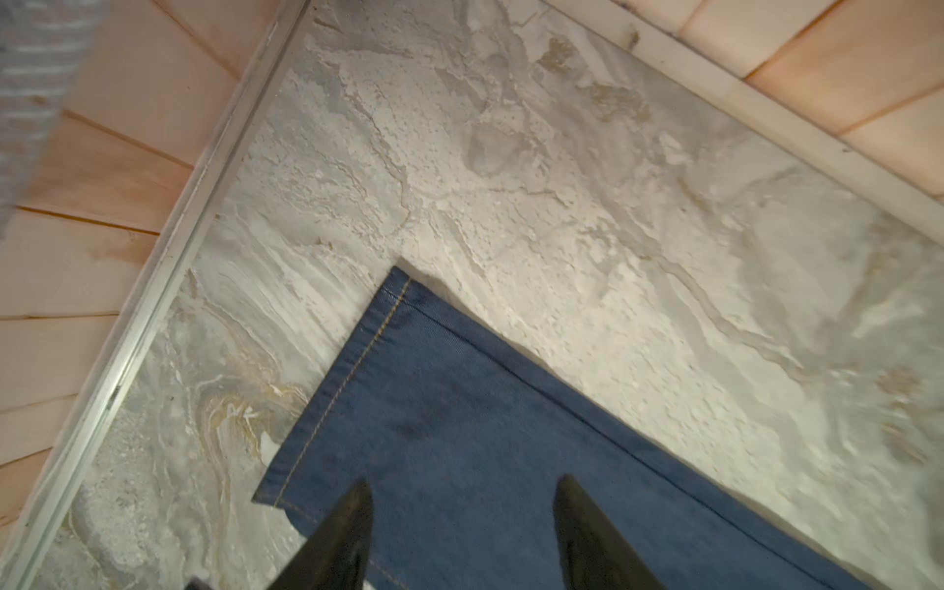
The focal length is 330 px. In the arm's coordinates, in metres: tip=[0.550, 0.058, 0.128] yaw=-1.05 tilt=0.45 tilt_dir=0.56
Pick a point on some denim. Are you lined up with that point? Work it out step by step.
Denim: at (434, 414)
Spot straight below the gripper: (466, 386)
Offset right in the image ≈ -0.020 m
Offset up in the image ≈ -0.016 m
Image right, in the arm's axes = (cos(yaw), sin(yaw)) = (cos(-1.05), sin(-1.05)) = (0.498, -0.867)
Image up, in the arm's axes = (-sin(yaw), cos(yaw)) = (0.867, 0.498)
Move = offset right · image right + offset up · image up = -0.020 · (0.498, -0.867) + (-0.016) · (0.867, 0.498) = (-0.024, 0.009) m
Goal = tip + move = (0.550, 0.058) + (-0.024, 0.009) = (0.526, 0.067) m
Distance to move = √((-0.024)² + 0.009²) = 0.026 m
Lined up (within 0.02 m)? 0.026 ≥ 0.02, so no
